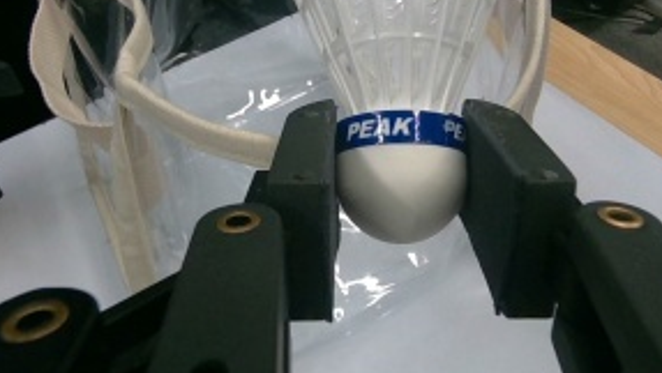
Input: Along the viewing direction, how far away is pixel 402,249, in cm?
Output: Approximately 34.3cm.
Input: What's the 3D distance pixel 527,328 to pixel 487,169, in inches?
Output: Roughly 9.7in in a straight line.
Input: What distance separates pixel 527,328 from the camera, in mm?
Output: 301mm, roughly.
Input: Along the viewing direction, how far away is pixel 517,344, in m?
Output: The depth is 0.296m.
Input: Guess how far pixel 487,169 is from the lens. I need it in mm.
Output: It's about 89mm away.
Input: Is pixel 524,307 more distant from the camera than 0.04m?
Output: yes
